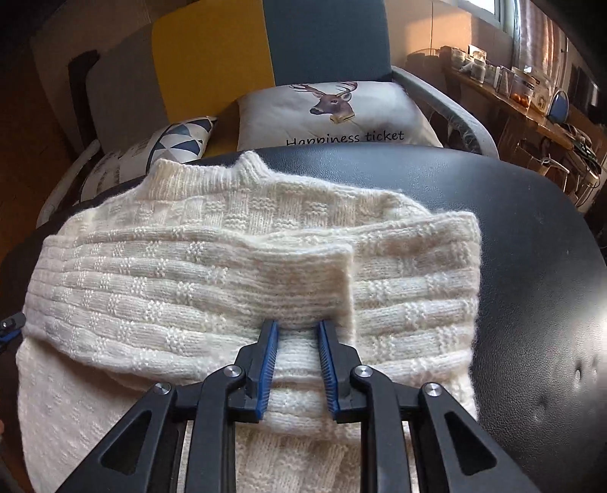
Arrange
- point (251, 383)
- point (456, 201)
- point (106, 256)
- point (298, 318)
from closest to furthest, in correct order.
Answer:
point (251, 383), point (298, 318), point (106, 256), point (456, 201)

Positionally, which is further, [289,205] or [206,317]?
[289,205]

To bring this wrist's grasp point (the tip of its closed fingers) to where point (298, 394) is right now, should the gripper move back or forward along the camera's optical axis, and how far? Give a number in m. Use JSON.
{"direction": "back", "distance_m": 0.032}

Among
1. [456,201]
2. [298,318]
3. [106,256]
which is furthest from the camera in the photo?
[456,201]

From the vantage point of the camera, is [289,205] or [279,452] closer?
[279,452]

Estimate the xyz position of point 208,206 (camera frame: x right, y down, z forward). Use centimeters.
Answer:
(-7.7, -5.1, 18.6)

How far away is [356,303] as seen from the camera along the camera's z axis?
124mm

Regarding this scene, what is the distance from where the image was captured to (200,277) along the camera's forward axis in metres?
0.137

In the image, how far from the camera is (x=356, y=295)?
12.6cm

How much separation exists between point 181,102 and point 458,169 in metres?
0.803

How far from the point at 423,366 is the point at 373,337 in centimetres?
3.1

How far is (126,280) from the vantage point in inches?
5.52

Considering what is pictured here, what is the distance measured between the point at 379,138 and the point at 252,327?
525 mm

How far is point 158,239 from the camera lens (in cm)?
15.6

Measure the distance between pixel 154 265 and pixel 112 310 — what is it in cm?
4.8

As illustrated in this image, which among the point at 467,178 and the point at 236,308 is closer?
the point at 236,308

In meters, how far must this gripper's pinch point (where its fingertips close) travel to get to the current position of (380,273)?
0.057

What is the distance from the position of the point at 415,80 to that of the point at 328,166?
1.875 ft

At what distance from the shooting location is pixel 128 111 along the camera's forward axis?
541mm

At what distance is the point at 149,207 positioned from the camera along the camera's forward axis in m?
0.195

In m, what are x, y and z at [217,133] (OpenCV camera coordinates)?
(-0.260, -0.423, 0.637)

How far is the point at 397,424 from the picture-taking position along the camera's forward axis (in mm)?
52

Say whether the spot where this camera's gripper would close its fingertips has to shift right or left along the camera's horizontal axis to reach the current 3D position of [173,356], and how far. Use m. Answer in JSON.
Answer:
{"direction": "left", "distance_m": 0.071}

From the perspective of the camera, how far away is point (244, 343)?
0.117m

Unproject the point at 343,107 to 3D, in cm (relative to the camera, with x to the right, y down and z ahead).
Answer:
(11.0, -38.1, 46.3)

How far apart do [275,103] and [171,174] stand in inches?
17.14

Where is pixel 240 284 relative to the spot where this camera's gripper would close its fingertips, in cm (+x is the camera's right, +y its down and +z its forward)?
(-3.5, -2.5, 0.3)
